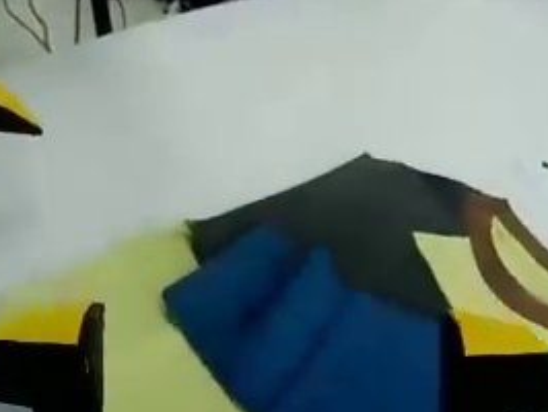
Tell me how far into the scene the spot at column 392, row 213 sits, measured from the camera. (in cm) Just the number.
30.1
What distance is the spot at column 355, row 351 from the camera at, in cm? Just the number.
23.0
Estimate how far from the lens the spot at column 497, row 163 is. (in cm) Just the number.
34.4
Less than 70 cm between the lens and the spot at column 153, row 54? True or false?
true
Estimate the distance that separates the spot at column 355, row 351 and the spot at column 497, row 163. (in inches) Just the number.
8.6
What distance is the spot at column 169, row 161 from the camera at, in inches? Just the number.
13.5
